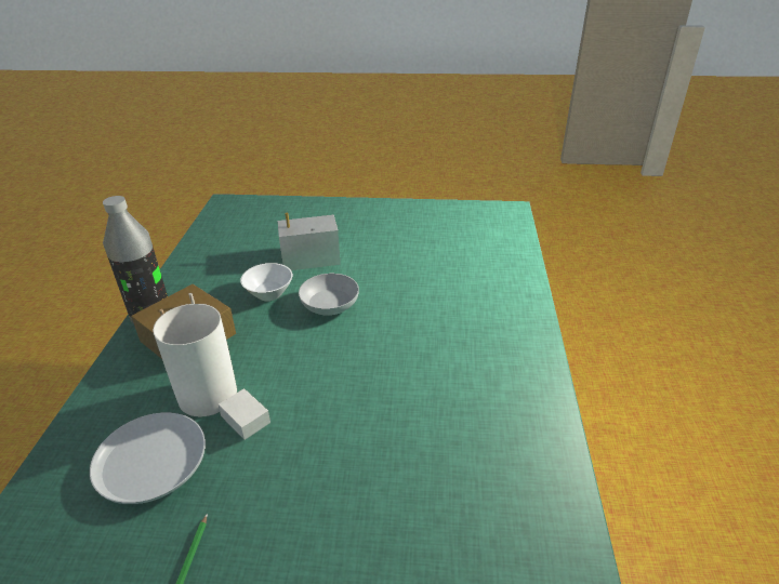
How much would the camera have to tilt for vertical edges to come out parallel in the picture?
36°.

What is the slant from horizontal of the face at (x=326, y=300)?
0°.

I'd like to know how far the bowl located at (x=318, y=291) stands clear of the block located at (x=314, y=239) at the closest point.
7.0 cm.

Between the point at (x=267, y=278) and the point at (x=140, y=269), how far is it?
21.5 cm.

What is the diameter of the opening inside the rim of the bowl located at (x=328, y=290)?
9.6 cm.

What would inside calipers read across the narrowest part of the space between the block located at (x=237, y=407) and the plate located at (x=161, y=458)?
3.4 cm.

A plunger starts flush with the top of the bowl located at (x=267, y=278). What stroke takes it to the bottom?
2.7 cm.

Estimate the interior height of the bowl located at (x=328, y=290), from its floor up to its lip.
2.4 cm.

